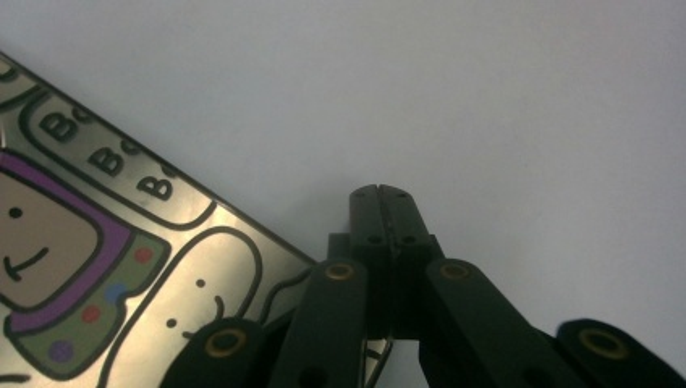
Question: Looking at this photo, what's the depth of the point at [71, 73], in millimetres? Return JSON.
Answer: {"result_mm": 109}

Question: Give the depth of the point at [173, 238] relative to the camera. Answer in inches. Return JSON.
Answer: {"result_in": 3.9}

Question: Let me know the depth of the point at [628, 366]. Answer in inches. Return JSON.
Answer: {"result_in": 1.9}

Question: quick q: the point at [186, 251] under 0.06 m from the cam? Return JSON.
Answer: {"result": false}

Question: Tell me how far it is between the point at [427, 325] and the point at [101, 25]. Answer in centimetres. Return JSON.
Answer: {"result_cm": 13.6}

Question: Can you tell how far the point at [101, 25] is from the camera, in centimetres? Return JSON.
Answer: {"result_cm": 11.6}

